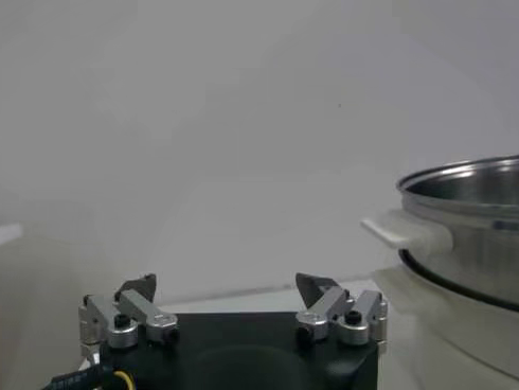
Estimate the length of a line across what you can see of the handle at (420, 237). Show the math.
True size ≈ 7.9 cm
Edges: (368, 218), (451, 249)
Apparent size = √((451 − 368)² + (249 − 218)²) = 89 px
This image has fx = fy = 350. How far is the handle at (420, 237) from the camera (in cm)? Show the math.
Distance from the camera = focal length × true size ÷ apparent size = 350 × 7.9 ÷ 89 = 31.1 cm
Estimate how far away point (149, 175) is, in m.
0.652
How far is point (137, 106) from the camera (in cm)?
63.3
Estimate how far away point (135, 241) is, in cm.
67.5
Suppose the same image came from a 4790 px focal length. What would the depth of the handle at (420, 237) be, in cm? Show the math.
Distance from the camera = focal length × true size ÷ apparent size = 4790 × 7.9 ÷ 89 = 425.2 cm
